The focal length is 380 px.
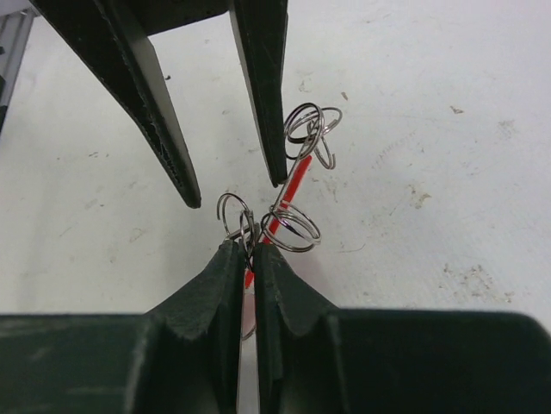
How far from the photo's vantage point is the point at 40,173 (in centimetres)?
33.6

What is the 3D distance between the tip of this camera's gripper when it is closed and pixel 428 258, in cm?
13.8

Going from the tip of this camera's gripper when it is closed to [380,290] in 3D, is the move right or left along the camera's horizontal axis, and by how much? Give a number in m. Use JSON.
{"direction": "right", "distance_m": 0.074}

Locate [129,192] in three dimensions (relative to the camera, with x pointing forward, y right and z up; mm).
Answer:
(306, -122, 12)

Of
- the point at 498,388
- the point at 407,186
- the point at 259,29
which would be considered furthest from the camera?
the point at 407,186

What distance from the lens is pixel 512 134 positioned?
0.287 metres

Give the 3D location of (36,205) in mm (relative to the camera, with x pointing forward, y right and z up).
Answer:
(312, -207, 1)

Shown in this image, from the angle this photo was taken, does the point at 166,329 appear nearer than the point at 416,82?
Yes

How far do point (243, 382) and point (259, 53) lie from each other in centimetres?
17.2

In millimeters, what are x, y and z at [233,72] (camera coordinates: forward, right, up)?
(387, -44, 140)

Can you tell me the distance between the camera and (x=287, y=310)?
8.0cm

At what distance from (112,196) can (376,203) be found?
21.1 cm

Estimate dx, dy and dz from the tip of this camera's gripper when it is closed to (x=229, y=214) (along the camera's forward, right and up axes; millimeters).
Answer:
(130, -24, 13)

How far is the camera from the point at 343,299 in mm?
228

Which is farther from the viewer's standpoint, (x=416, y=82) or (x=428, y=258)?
(x=416, y=82)

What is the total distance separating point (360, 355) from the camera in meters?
0.032

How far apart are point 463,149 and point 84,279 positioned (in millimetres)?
294

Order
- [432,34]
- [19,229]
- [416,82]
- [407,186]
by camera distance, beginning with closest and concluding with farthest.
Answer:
[407,186]
[19,229]
[416,82]
[432,34]

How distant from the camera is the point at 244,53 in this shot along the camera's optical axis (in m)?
0.116

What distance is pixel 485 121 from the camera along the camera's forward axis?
0.298 meters

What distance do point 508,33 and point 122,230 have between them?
15.36 inches

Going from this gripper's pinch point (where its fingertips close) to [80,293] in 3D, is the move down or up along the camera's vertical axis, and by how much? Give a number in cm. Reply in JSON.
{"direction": "down", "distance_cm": 4.3}

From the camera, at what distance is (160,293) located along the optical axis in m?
0.247

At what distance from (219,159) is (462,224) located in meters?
0.188

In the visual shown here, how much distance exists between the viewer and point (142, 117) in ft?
0.393

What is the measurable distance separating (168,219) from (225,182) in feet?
0.173
